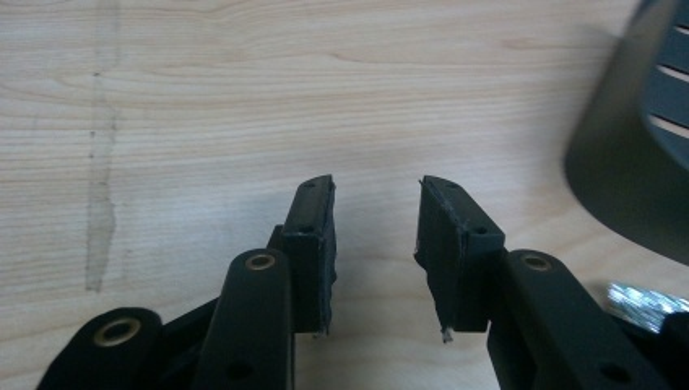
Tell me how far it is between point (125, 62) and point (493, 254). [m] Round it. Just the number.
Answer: 0.16
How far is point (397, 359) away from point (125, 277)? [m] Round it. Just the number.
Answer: 0.09
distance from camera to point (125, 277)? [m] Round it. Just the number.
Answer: 0.11
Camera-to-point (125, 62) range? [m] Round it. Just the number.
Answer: 0.15
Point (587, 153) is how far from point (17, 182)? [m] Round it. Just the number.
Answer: 0.21
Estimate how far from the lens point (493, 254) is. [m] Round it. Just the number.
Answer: 0.07
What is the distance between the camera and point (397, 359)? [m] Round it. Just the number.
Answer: 0.11
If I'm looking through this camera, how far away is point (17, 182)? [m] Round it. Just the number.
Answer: 0.12
